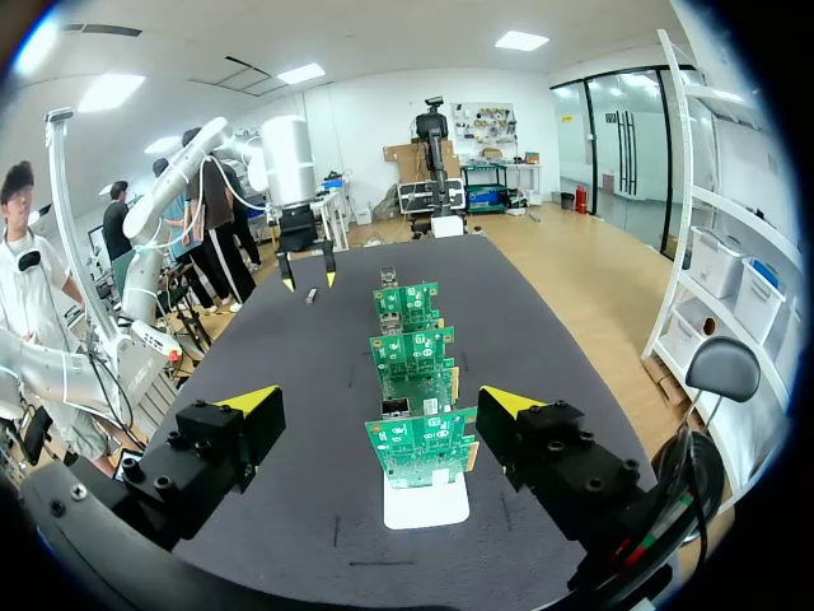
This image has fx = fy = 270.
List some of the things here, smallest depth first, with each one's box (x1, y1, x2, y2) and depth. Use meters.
- green circuit board: [366, 407, 478, 488]; 0.154 m
- green circuit board: [370, 327, 454, 391]; 0.211 m
- green circuit board: [374, 283, 440, 334]; 0.278 m
- cardboard box: [384, 140, 462, 183]; 3.168 m
- red fire extinguisher: [575, 186, 588, 214]; 3.178 m
- white pegboard: [448, 102, 518, 160]; 3.326 m
- blue storage bin: [469, 191, 500, 204]; 3.526 m

